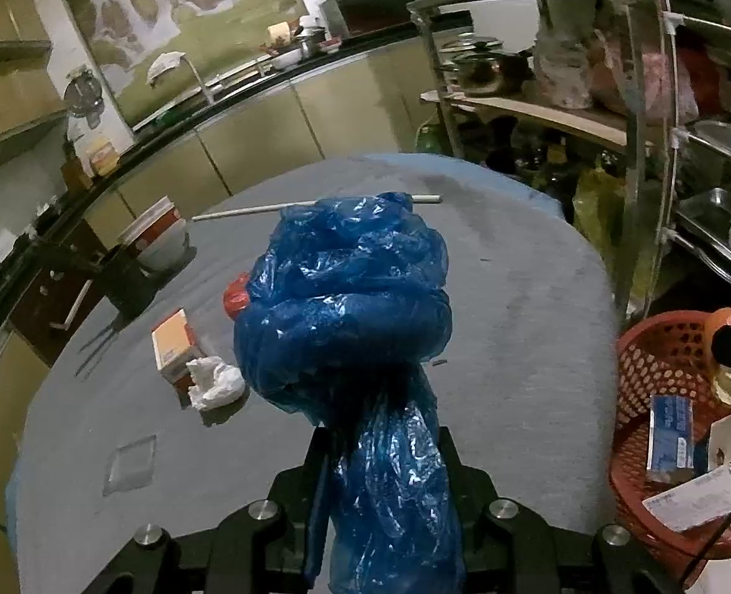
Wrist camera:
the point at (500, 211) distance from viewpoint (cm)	39
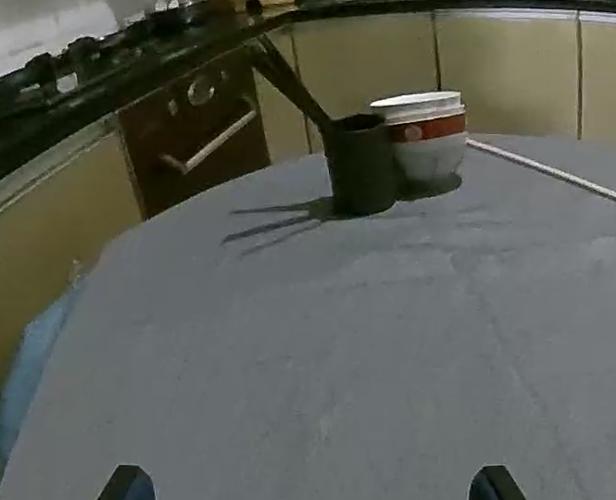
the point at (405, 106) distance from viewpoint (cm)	65
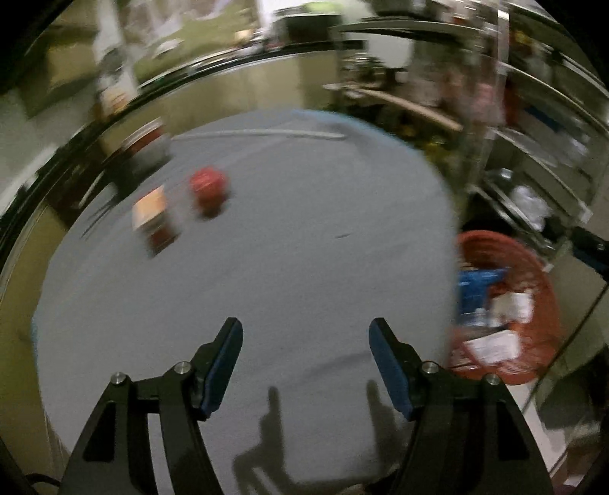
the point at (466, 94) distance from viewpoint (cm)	34
